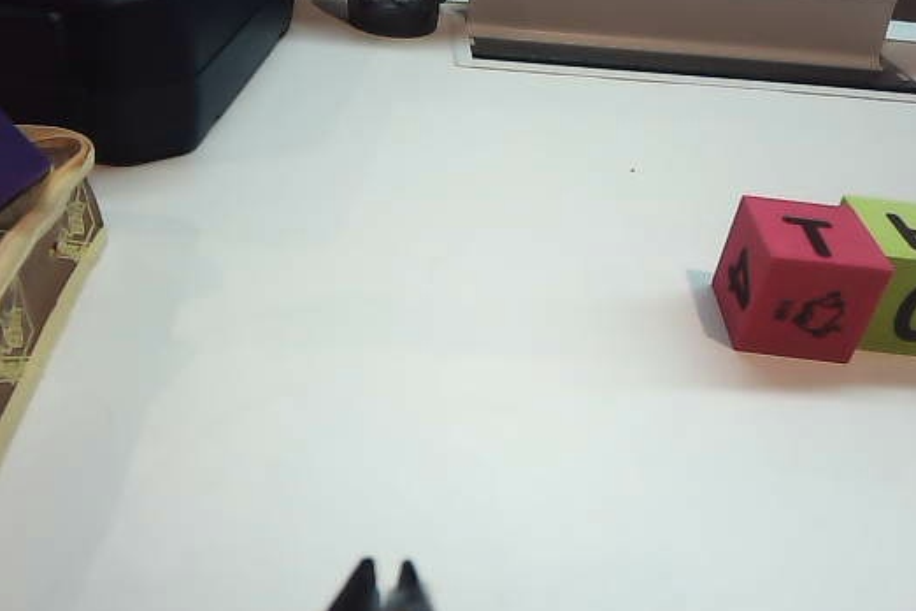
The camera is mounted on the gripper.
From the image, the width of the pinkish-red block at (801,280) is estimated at 71 mm.
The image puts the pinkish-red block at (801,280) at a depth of 325 mm.
